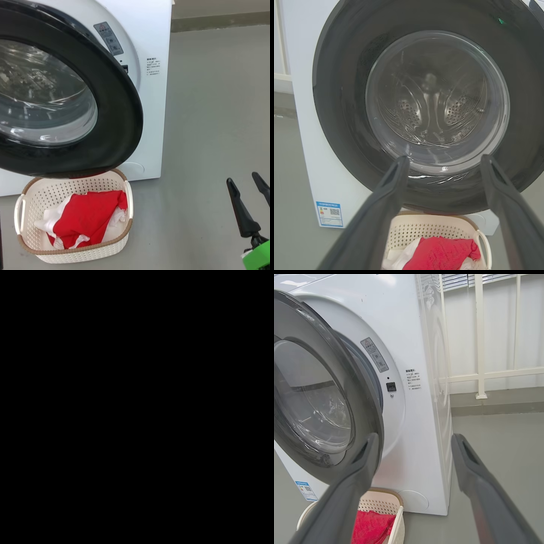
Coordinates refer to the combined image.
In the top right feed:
> Where along the depth axis is point x=353, y=87, counting from the camera?
Around 421 millimetres.
> Determine the distance from point x=347, y=25 to point x=390, y=42.
Best guess: 78 millimetres.
> For this image, is point x=390, y=42 less than 300 millimetres away from the camera? Yes or no?
No
> Report the depth value at point x=347, y=25.
Its depth is about 353 millimetres.
> Estimate the distance between the camera and point x=460, y=243.
I'd say 485 millimetres.
> Hey, which is nearer the camera, point x=289, y=216 or point x=425, y=258?
Looks like point x=425, y=258.
> How far does point x=413, y=60 lie from the point of view of this shot?
About 408 millimetres.
